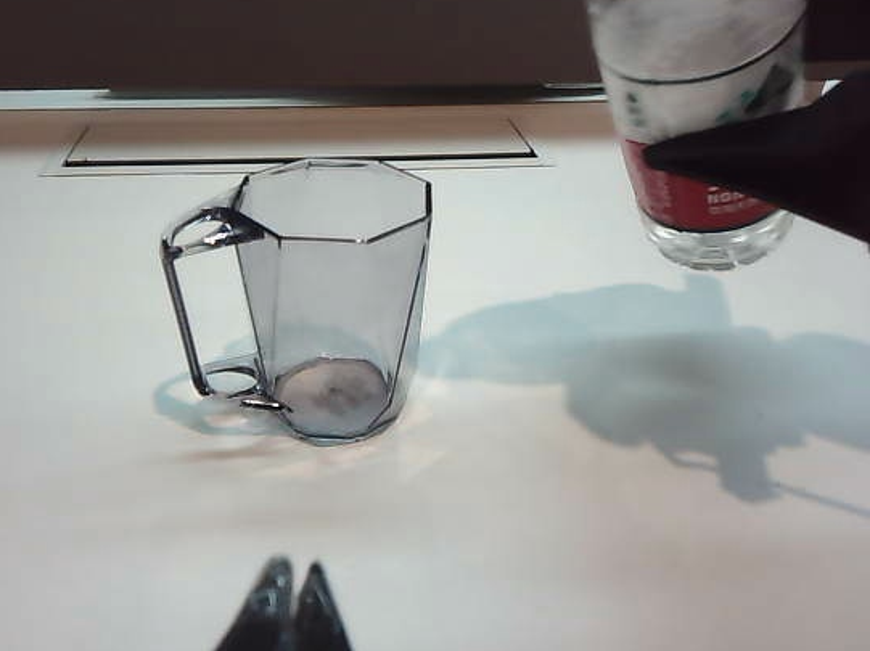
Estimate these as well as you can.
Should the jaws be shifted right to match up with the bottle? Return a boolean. true
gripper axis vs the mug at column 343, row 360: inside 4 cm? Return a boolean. false
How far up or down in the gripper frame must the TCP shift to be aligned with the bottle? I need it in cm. 2.7 up
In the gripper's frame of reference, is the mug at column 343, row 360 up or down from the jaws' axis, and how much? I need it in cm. 8.2 down
